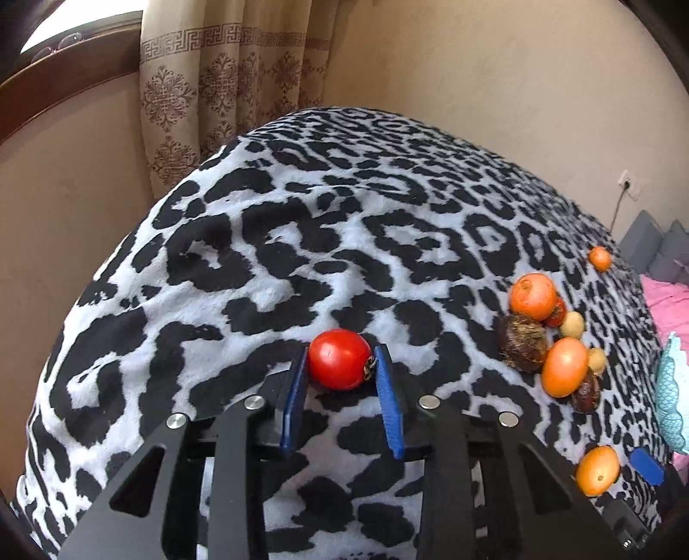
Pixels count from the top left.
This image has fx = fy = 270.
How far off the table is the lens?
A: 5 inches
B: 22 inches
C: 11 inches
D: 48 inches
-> A
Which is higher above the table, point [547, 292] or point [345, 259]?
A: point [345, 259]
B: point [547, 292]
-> B
